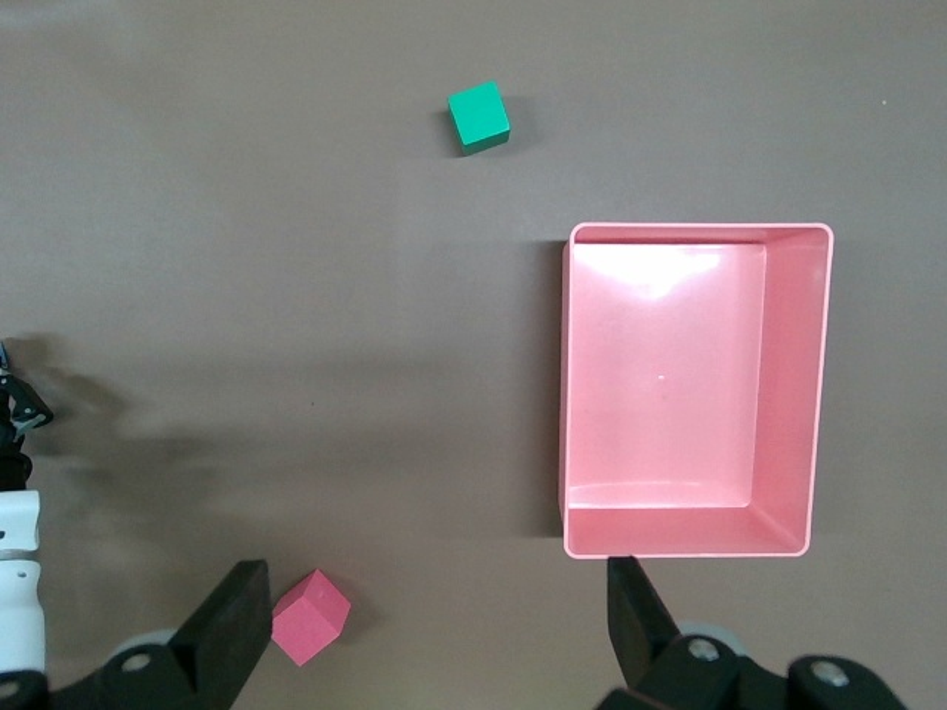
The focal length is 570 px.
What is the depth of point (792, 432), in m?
0.569
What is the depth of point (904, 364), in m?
0.627
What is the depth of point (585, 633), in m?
0.669
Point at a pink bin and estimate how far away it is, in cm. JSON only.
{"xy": [696, 321], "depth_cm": 62.2}
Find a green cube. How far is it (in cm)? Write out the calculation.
Location: (478, 111)
Endpoints: (456, 125), (505, 110)
Apparent size = √((505 - 456)² + (125 - 110)²) = 51 px
Real size ≈ 4.9 cm
Distance from the camera = focal length × real size / apparent size = 570 × 4.9 / 51 = 54.8 cm
